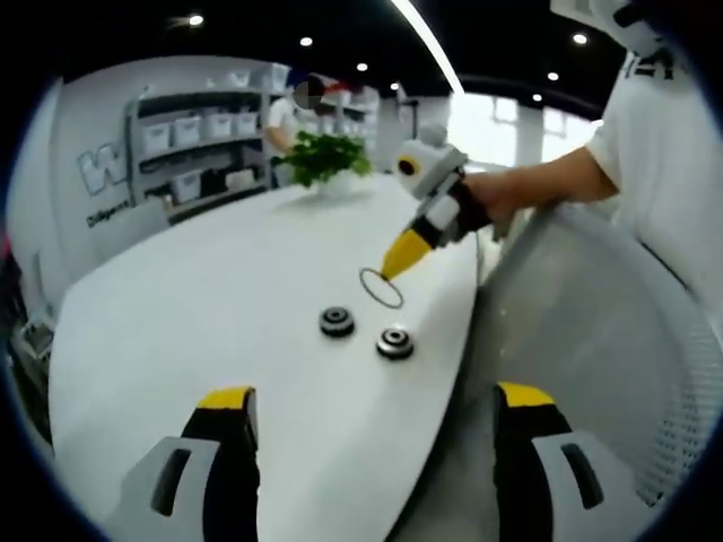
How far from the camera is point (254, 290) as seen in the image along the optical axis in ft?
1.205

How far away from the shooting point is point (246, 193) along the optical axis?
257.8cm

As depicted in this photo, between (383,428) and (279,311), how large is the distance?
0.216 metres

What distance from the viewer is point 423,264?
1.445 ft

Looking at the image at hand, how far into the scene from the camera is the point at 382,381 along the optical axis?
0.737 feet

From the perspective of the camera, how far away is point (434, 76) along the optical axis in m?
3.666

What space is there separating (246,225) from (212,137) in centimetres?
170.9

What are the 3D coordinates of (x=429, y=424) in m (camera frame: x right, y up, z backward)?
(0.054, -0.130, -0.180)

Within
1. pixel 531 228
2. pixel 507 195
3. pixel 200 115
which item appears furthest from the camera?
pixel 200 115

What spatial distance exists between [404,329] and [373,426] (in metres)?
0.135

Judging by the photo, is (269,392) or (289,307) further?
(289,307)

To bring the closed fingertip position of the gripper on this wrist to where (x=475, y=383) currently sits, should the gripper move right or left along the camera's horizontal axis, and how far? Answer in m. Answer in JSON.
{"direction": "right", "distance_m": 0.111}

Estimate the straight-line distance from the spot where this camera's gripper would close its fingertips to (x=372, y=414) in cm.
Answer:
10.0

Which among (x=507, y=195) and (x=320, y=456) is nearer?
(x=320, y=456)

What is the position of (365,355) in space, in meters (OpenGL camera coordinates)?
(-0.004, -0.085, -0.256)

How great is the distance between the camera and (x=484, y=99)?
353.2 centimetres

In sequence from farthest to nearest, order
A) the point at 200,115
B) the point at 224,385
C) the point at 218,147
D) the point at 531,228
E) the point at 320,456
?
1. the point at 218,147
2. the point at 200,115
3. the point at 531,228
4. the point at 224,385
5. the point at 320,456

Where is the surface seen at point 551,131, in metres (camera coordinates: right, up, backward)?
(3.705, 2.970, -3.117)

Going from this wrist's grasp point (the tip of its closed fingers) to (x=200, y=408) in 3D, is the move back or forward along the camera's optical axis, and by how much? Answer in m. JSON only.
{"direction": "back", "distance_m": 0.043}

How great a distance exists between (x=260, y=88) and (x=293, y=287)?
275.1cm

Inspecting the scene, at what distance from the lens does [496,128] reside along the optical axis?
145.03 inches

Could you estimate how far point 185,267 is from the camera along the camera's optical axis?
45.0cm

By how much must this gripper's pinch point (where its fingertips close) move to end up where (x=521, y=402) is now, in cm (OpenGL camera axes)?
(6.1, 0.5, 3.8)

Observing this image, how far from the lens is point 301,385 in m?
0.217

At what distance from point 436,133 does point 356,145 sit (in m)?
0.713

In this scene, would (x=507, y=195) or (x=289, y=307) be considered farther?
(x=289, y=307)

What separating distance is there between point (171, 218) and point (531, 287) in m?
2.816
